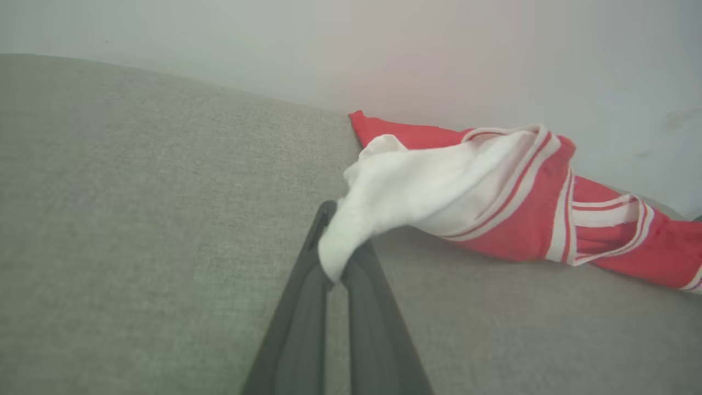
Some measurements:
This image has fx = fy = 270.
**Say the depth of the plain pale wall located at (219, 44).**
Somewhere near 41.0 centimeters.

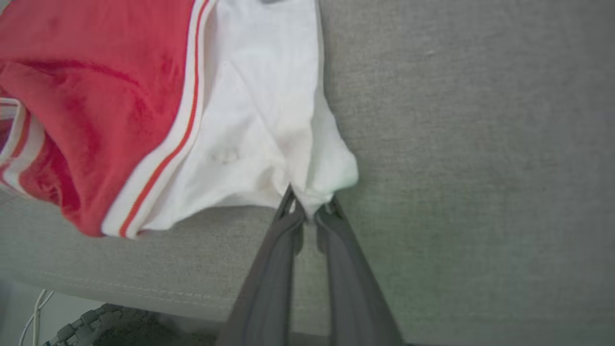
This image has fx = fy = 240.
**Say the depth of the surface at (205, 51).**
Somewhere near 13.1 centimeters.

